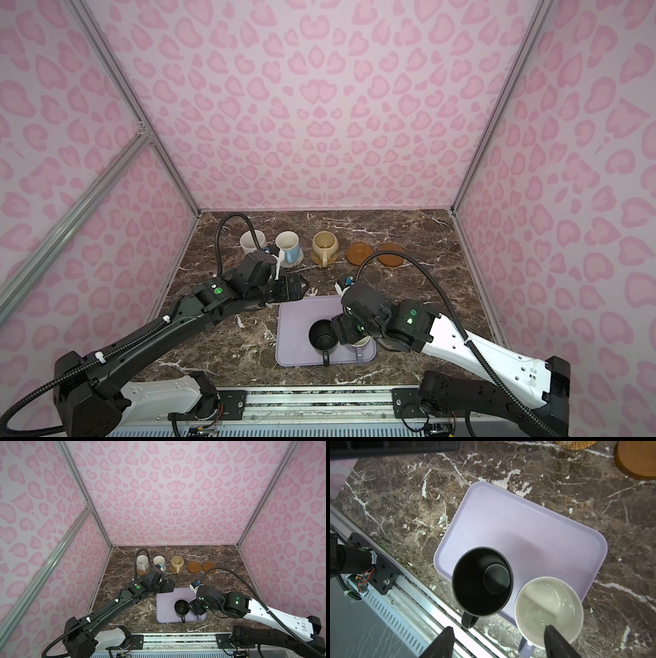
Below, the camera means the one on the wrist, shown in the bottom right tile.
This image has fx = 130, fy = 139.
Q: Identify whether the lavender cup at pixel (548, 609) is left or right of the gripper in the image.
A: Right, I think.
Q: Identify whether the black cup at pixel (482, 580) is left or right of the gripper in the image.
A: Left, I think.
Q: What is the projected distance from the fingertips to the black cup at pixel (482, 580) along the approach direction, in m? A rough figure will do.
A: 0.16 metres.
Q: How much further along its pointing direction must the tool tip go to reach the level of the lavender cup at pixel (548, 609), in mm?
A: Something like 118 millimetres.
